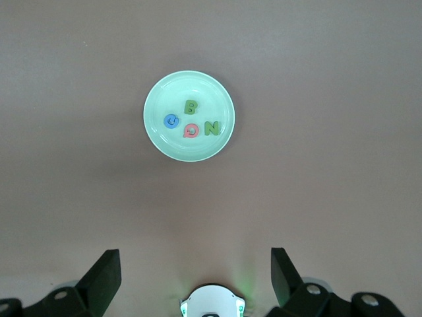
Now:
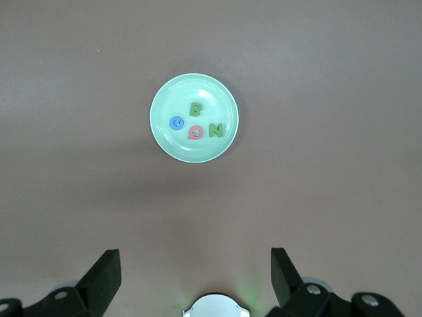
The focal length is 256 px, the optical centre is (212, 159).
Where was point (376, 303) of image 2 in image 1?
on the gripper
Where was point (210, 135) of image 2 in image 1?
[206, 133]
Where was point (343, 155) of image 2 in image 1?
[339, 152]
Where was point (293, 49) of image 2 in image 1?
[292, 44]
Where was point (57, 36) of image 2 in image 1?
[41, 29]
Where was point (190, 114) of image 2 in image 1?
[185, 112]
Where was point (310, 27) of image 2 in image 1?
[311, 21]
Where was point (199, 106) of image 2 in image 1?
[194, 104]
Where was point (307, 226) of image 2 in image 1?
[301, 220]
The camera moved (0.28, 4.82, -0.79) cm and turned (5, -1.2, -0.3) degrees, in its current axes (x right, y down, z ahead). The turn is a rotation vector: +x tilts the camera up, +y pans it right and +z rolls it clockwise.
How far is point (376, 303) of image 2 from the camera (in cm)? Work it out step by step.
Match in image 1: it moves with the camera, so can't triangulate
Estimated depth ≈ 9.1 cm
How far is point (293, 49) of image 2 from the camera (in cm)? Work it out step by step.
Match in image 1: (292, 44)
Lens distortion: small
Without the rotation = (292, 44) rotated by (-5, 1.2, 0.3) degrees = (296, 70)
Parallax in y = 70 − 49 = 21 px
Pixels from centre = 70 − 159 = -89 px
Depth = (focal length × move down − pixels from centre × move ahead) ÷ parallax = (256 × 4.82 − (-89) × (-0.79)) ÷ 21 = (1233.92 − 70.31) ÷ 21 = 1163.61 ÷ 21 = 55.4 cm
